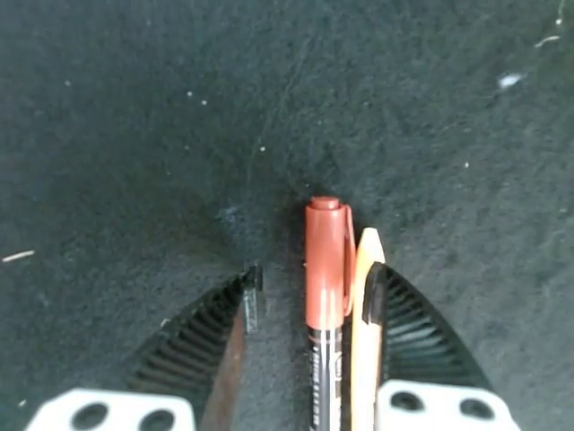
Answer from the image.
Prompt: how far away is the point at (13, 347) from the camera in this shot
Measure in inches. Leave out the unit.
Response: 4.8

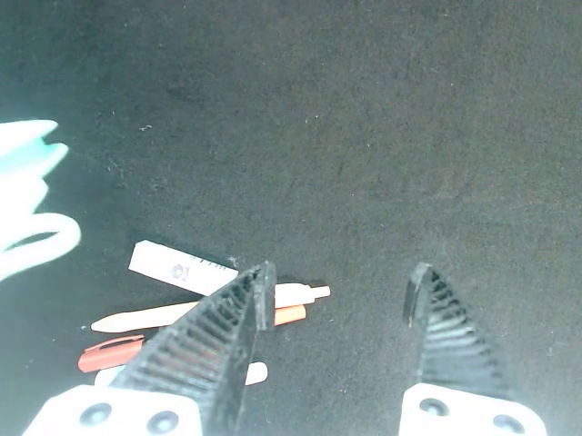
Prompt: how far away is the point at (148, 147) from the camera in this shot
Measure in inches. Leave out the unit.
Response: 9.6

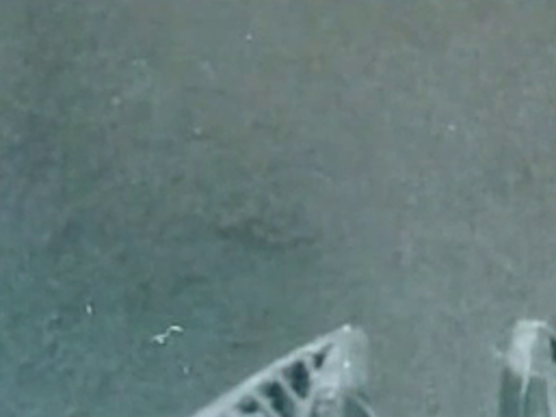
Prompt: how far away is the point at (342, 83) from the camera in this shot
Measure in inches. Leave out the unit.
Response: 9.0

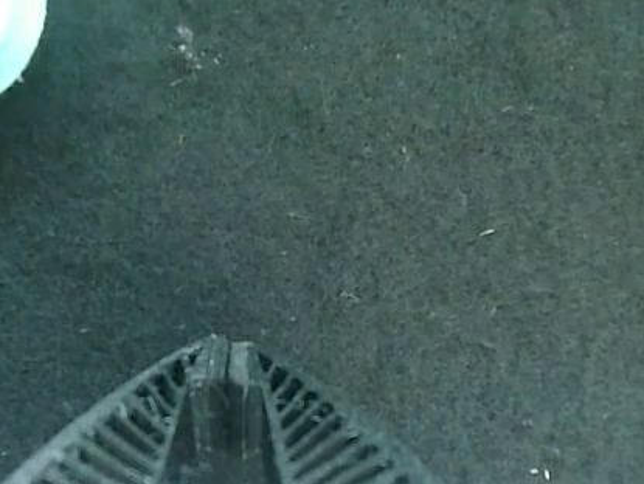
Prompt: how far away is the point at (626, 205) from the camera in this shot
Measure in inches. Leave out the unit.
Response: 6.1

